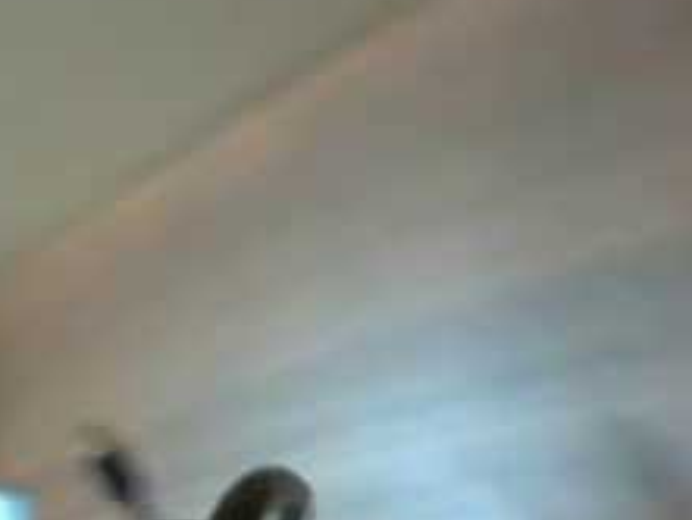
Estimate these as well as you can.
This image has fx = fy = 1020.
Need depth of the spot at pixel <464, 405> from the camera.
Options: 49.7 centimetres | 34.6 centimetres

49.7 centimetres

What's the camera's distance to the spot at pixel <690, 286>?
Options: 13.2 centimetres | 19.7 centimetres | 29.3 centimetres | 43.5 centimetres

43.5 centimetres

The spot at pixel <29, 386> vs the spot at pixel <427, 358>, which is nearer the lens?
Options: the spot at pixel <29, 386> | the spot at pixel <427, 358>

the spot at pixel <427, 358>

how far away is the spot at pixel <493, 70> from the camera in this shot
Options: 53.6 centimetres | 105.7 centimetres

53.6 centimetres

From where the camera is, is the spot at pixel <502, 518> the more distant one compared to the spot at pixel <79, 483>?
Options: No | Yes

No

